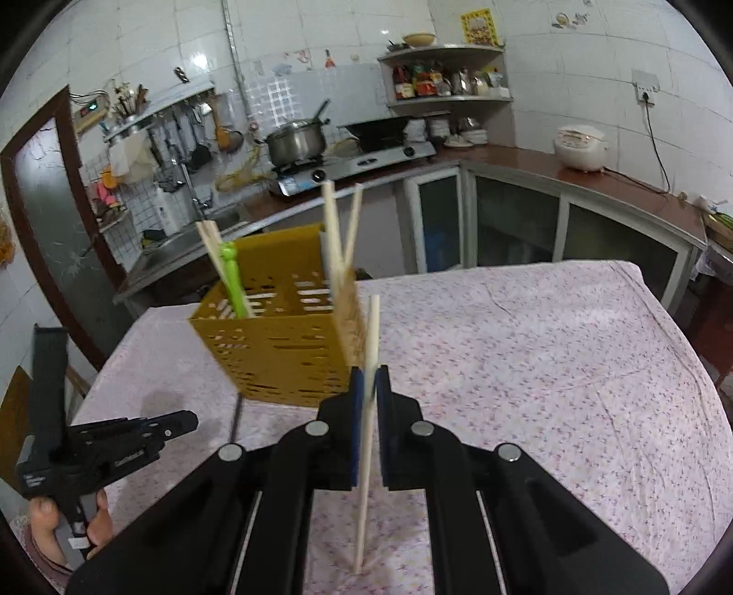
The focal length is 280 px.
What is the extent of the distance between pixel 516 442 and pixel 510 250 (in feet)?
3.86

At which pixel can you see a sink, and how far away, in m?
(183, 238), 0.982 m

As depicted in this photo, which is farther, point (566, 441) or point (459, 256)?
point (459, 256)

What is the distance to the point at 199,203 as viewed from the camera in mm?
1076

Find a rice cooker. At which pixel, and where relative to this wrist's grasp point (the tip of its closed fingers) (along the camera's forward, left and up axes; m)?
(580, 149), offset (0.626, -0.842, 0.634)

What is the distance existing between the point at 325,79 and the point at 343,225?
0.92 meters

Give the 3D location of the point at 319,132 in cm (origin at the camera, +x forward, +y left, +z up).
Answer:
(99.0, 19.4, 68.4)

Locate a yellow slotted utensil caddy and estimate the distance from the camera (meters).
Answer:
(280,348), 0.233 meters

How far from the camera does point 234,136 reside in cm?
108.1

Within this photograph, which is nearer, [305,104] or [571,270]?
[571,270]

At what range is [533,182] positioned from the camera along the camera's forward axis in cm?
86.7

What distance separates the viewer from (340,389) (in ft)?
0.85

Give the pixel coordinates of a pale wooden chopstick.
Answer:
[370, 339]

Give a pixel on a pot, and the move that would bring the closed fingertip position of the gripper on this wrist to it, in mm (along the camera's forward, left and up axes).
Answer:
(298,142), offset (829, 270, 654)

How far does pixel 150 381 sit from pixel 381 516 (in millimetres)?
398

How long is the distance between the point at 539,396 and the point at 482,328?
0.375 feet

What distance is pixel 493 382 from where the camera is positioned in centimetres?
26.7

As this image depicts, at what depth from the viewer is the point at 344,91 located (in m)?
1.27

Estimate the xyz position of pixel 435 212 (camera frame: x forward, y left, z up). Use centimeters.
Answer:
(122.6, -31.3, 40.3)

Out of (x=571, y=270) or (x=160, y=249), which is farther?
(x=160, y=249)

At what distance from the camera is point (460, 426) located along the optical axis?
0.24 meters

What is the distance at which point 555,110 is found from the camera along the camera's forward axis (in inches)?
38.87
